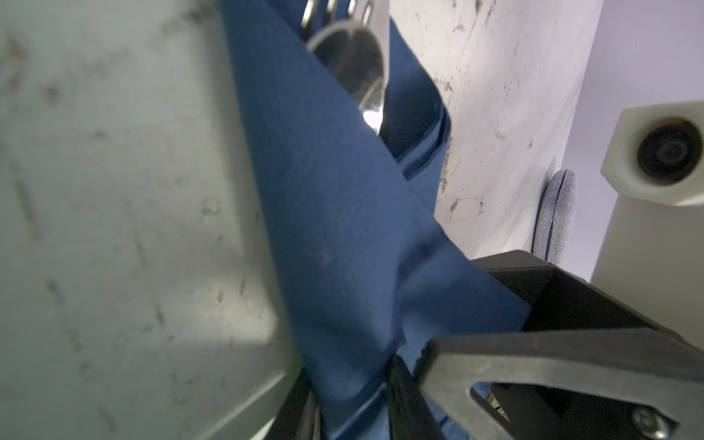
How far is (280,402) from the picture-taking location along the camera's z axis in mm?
90

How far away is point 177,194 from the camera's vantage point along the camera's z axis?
5.4cm

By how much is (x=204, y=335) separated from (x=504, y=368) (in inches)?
3.19

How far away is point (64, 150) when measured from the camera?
0.137 ft

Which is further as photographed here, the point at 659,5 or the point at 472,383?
the point at 659,5

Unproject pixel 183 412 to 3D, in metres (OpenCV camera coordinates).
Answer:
(-0.041, 0.044, 0.067)

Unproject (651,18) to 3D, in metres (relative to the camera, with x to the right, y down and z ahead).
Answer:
(0.362, -0.227, 0.316)

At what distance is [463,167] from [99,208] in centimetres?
14.4

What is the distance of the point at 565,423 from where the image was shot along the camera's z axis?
93 mm

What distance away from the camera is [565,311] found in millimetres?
118

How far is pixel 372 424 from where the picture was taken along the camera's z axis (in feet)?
0.289

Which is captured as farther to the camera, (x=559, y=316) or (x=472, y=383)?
(x=559, y=316)

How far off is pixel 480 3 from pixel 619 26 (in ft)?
1.270

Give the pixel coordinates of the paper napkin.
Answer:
[345, 239]

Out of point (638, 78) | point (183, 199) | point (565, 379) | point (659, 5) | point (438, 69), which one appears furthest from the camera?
point (638, 78)

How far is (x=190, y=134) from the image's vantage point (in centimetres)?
5.2

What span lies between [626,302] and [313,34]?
0.159m

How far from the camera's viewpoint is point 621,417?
7.9 centimetres
